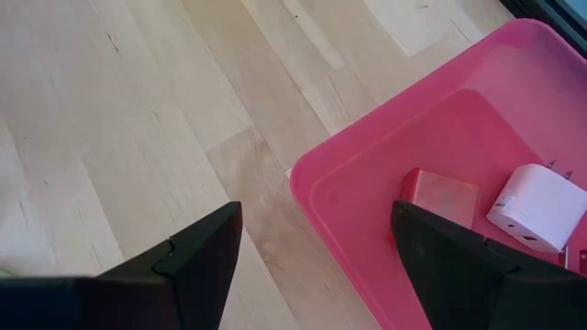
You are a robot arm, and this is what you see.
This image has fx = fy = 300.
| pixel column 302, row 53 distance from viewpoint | 26.0 cm |
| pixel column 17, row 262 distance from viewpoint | 23.3 cm |
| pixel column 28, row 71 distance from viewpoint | 27.3 cm |
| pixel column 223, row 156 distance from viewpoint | 24.3 cm |
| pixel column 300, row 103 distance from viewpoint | 25.0 cm |
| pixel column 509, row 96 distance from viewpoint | 22.5 cm |
